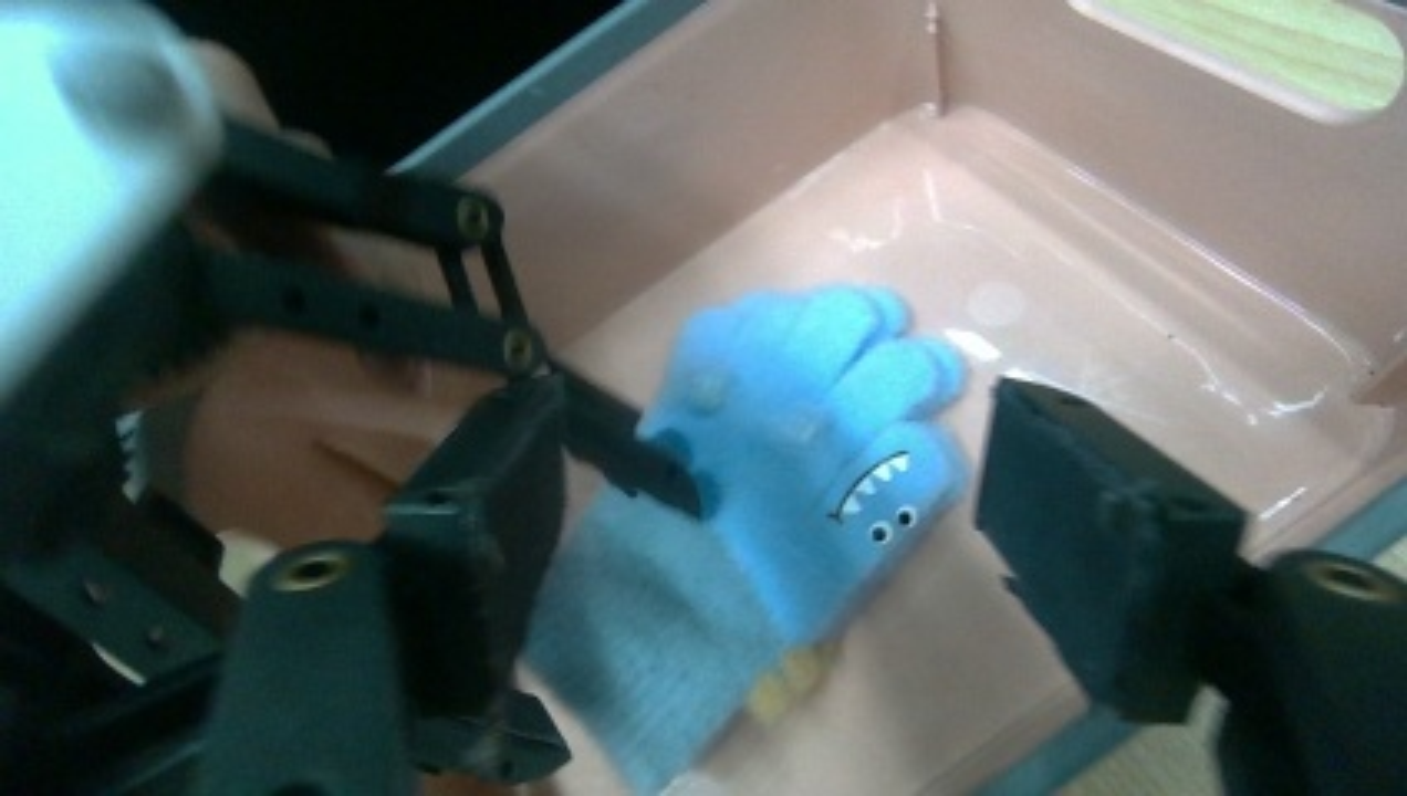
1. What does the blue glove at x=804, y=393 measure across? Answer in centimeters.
8.1 centimeters
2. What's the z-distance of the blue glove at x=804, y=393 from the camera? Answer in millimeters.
194 millimeters
